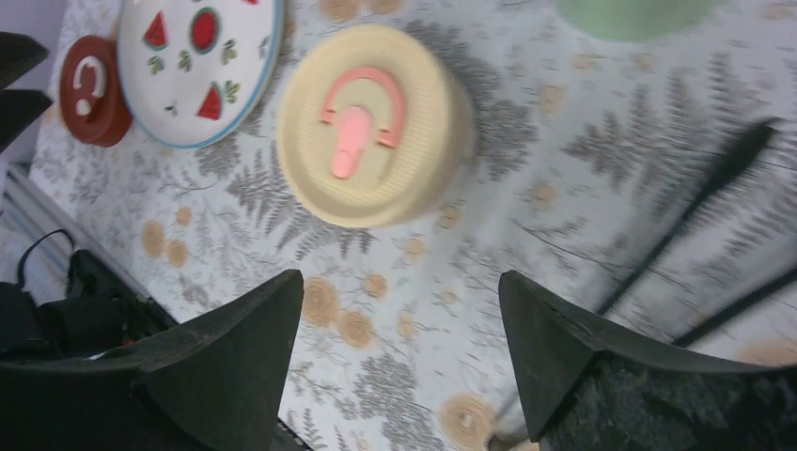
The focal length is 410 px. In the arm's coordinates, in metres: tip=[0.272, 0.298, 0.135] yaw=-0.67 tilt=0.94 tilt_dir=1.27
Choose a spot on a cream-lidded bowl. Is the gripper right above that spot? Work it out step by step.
Cream-lidded bowl: at (374, 127)
Going straight down, the gripper lands at: (489, 254)
Gap right in the image ~ -0.048 m
Gap up in the image ~ 0.073 m
Image right, in the arm's axes = (cos(yaw), sin(yaw)) = (cos(-0.67), sin(-0.67)) = (0.784, -0.621)
Image up, in the arm's axes = (-sin(yaw), cos(yaw)) = (0.621, 0.784)
Move = gap right * image right + gap up * image up = -0.048 * (0.784, -0.621) + 0.073 * (0.621, 0.784) = (0.008, 0.087) m
Target = tip + move = (0.272, 0.298) + (0.008, 0.087) = (0.280, 0.385) m
Length of the move = sqrt(0.008**2 + 0.087**2) = 0.087 m
Lined up (within 0.02 m)? 0.087 >= 0.02, so no
